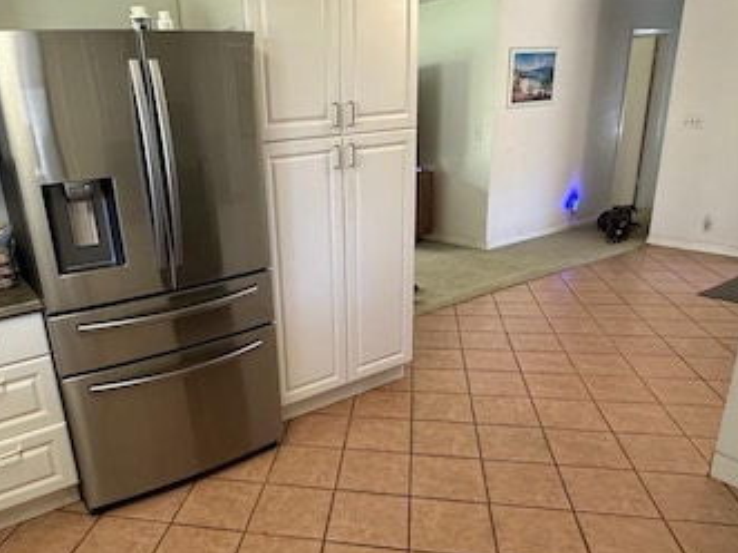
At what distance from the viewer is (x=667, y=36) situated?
7.06m

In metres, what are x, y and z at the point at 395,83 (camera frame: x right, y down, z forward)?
(0.09, -0.86, 2.67)

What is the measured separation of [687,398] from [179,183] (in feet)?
8.64

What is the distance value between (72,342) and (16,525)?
80cm

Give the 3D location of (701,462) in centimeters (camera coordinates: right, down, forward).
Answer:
(131, 77, 249)

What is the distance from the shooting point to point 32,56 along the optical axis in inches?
62.9

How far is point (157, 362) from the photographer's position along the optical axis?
2004 mm

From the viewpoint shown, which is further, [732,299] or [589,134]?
[589,134]

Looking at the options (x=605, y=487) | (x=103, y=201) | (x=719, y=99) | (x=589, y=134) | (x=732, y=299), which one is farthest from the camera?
(x=589, y=134)

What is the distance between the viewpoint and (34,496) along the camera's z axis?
1.89 metres

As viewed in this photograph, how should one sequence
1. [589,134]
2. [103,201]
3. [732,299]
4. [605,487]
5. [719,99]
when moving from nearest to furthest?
[103,201] → [605,487] → [732,299] → [719,99] → [589,134]

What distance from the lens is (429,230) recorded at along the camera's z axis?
6280mm

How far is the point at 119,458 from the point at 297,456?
2.59 ft

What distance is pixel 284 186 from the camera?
236 centimetres

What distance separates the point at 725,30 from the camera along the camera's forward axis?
202 inches

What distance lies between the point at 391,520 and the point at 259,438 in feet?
2.22

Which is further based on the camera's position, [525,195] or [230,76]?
[525,195]

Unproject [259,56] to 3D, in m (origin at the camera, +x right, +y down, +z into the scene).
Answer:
(-0.44, -0.84, 2.19)

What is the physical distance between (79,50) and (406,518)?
76.7 inches

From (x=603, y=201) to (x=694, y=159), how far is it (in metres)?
1.65

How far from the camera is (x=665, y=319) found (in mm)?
4035

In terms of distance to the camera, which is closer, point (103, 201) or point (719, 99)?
point (103, 201)

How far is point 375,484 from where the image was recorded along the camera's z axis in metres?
2.26
